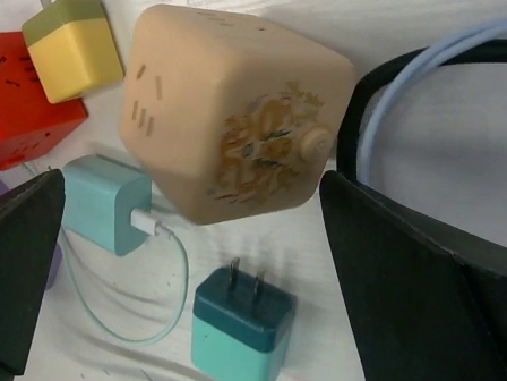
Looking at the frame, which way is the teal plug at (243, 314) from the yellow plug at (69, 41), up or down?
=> down
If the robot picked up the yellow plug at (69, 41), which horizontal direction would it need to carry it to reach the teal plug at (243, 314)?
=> right
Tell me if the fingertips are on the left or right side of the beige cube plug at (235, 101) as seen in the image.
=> left
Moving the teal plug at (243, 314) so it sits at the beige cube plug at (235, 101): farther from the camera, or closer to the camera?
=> closer
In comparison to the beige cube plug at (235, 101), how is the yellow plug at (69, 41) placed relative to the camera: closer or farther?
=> farther
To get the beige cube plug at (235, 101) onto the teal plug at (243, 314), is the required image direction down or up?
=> down
